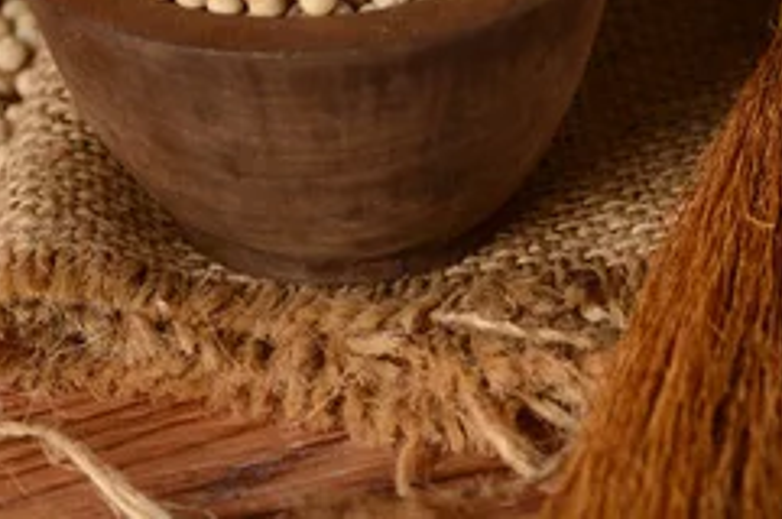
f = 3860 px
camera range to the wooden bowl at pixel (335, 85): 529 millimeters
